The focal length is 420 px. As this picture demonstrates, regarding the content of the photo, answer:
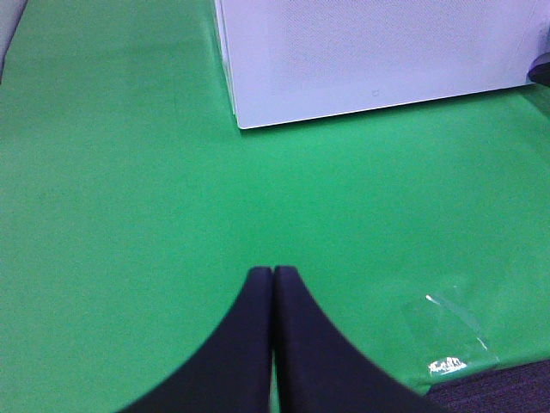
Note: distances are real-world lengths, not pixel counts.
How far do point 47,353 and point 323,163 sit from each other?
1.090ft

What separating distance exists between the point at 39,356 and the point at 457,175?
0.449 metres

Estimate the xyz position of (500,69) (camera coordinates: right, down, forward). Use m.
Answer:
(0.290, -0.151, 0.547)

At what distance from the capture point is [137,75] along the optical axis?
64.2cm

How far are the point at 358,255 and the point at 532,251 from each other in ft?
0.540

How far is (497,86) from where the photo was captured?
0.565 m

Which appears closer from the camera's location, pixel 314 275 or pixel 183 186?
pixel 314 275

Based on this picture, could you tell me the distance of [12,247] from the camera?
0.441m

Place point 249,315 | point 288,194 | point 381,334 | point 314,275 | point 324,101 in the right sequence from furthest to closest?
point 324,101, point 288,194, point 314,275, point 381,334, point 249,315

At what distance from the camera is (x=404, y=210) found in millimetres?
449

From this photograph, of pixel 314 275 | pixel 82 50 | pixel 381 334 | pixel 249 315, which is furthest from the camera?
pixel 82 50

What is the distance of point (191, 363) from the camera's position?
2.85 inches

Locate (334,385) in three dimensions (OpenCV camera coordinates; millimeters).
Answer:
(9, 30, 65)

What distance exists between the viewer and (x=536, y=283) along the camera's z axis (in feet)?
1.273

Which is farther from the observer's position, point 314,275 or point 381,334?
point 314,275

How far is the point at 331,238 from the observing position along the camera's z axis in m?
0.429

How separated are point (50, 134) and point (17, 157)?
48mm

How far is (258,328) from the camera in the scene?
3.34 inches

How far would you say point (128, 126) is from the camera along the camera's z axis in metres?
0.563

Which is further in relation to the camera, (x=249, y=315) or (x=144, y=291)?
(x=144, y=291)

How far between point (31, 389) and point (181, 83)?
42.2cm

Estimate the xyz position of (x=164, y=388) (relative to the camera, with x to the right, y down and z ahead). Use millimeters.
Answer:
(-16, 30, 64)

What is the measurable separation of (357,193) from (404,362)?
0.183 m
